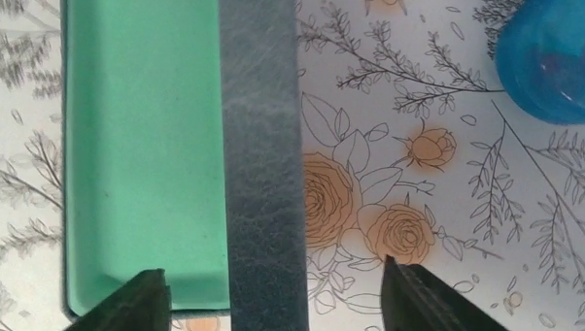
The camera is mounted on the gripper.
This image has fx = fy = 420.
How much more distant from the viewpoint is the spot at (508,18) than the spot at (279,158)? I need it in cm.
~9.4 cm
How far from the spot at (148,214) is the spot at (445,314)? I need it in cm.
~12.7 cm
Could you estimate how far the spot at (445,314) is from the camera? I need it in cm.
~7.1 cm
Report the depth value at the spot at (60,246). I need it in cm.
~16.3 cm
Tell me the distance from the viewpoint to the spot at (377,77). I need it in cm.
~17.7 cm
The spot at (148,214) is less than 30 cm from camera, true? True or false?
true
The spot at (515,255) — depth? I need it in cm.
~18.3 cm
